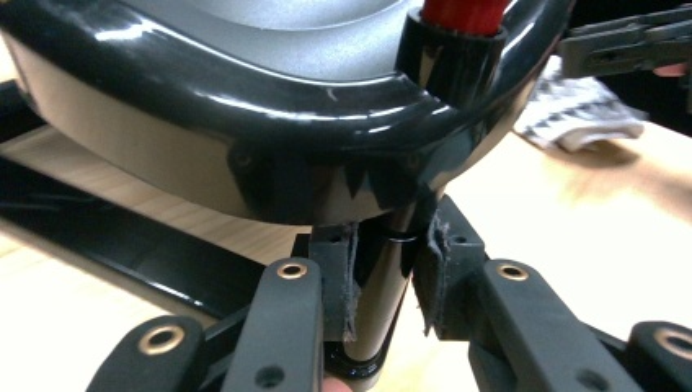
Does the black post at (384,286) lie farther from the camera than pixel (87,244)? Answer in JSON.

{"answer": false}

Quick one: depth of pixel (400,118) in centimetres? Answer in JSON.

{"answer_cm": 5.9}

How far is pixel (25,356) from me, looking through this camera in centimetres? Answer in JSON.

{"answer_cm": 11.9}

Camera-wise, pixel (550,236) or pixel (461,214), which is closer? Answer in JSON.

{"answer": "pixel (461,214)"}

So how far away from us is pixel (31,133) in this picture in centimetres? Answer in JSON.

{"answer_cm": 20.6}

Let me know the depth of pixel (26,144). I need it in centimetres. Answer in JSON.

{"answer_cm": 19.9}

